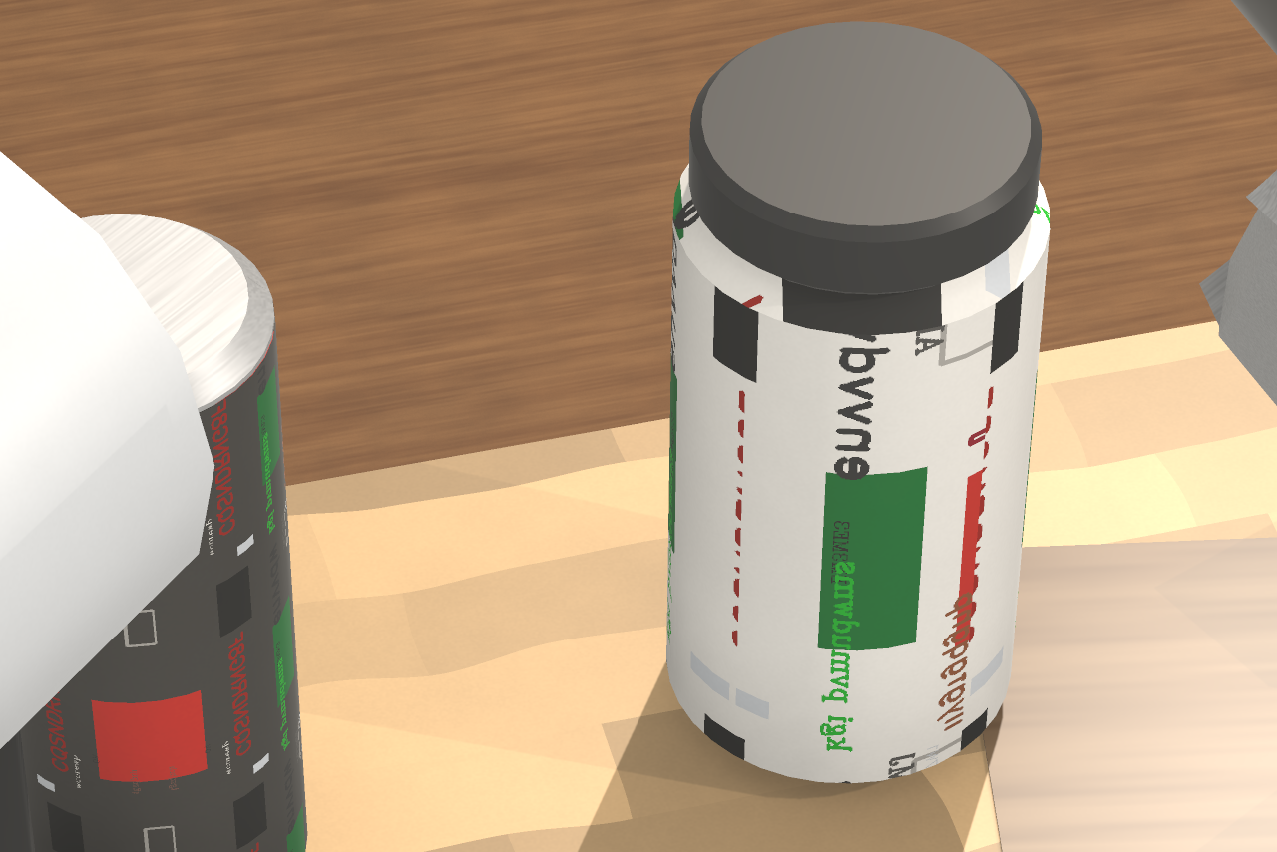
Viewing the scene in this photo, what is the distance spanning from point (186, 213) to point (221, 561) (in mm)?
1441

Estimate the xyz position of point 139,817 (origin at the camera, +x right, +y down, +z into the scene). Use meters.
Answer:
(-0.086, 0.068, 0.781)

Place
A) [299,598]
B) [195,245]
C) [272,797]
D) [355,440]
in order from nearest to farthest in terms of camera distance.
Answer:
1. [195,245]
2. [272,797]
3. [299,598]
4. [355,440]

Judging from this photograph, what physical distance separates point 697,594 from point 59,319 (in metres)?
0.216

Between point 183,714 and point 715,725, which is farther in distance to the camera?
point 715,725

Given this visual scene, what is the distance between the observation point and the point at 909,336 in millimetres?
761

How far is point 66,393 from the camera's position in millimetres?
629

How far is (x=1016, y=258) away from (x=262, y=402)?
0.132 metres

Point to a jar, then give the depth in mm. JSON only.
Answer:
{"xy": [852, 398], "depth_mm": 769}

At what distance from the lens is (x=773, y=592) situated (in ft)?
2.640

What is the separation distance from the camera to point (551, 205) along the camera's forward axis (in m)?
2.184

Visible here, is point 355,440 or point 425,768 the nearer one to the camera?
point 425,768

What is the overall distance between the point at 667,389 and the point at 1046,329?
18.3 centimetres

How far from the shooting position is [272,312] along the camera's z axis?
2.432 feet

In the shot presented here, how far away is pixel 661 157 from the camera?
2211 millimetres

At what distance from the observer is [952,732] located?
0.834m

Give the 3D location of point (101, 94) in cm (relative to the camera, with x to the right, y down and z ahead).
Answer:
(-26.7, -16.5, 224.5)

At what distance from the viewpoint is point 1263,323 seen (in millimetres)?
429
